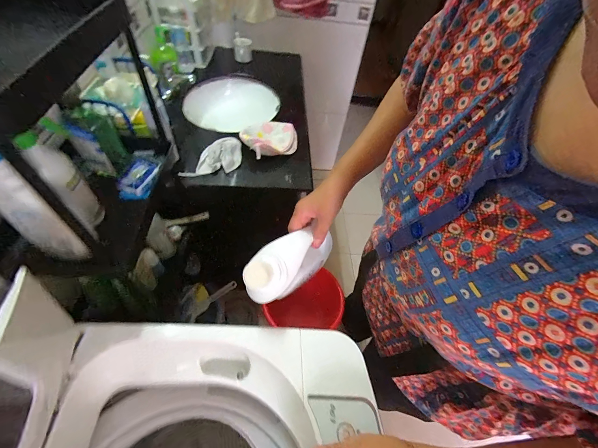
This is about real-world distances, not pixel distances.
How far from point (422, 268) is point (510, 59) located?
0.18 m

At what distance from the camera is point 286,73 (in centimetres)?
140.1

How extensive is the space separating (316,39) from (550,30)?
1.44 meters

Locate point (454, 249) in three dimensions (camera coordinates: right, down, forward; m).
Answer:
(0.131, 0.022, 0.228)

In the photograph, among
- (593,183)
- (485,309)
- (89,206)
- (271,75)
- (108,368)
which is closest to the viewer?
(593,183)

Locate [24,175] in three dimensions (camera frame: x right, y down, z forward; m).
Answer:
(-0.284, -0.050, 0.280)

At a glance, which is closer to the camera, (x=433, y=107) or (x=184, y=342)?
(x=433, y=107)

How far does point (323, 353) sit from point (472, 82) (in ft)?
1.23

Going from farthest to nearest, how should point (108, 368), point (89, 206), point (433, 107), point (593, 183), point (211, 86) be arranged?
point (211, 86), point (89, 206), point (108, 368), point (433, 107), point (593, 183)

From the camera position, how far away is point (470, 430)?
404mm

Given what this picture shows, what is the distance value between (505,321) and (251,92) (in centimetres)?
129.5

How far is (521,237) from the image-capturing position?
0.601ft

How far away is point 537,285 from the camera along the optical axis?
17.8cm

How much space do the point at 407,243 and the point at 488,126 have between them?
12.4 centimetres

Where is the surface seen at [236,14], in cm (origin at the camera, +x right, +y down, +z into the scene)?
(-28.2, -94.9, 122.5)

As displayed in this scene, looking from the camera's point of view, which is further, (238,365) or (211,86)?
(211,86)

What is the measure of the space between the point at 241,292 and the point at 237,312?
7.9 centimetres

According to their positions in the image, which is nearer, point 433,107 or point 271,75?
point 433,107

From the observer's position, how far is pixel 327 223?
1.456 ft

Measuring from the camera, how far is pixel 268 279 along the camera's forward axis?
1.273ft

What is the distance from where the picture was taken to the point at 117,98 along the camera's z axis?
0.68 metres

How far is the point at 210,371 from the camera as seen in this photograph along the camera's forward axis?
1.355ft

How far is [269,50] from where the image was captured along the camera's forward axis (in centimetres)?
130.5
